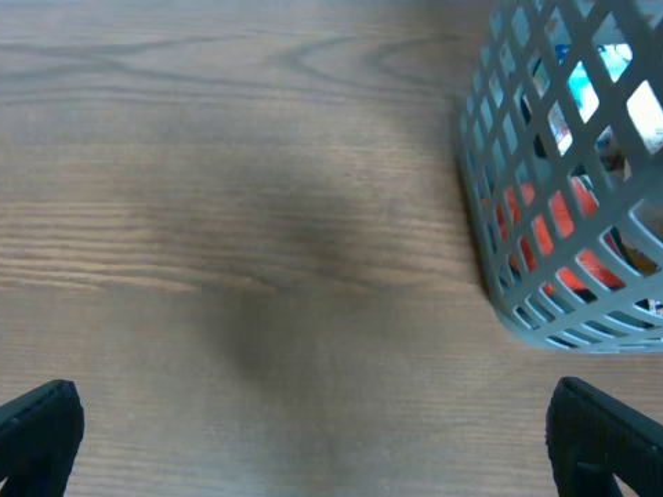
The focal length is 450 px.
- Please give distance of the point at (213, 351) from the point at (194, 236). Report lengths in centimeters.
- roughly 9.8 cm
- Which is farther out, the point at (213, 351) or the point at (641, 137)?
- the point at (213, 351)
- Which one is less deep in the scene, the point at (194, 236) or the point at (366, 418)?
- the point at (366, 418)
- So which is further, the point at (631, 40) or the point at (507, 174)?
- the point at (507, 174)
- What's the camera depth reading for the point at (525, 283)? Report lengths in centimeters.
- roughly 27.9 cm
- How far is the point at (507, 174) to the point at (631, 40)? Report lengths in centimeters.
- roughly 12.0 cm
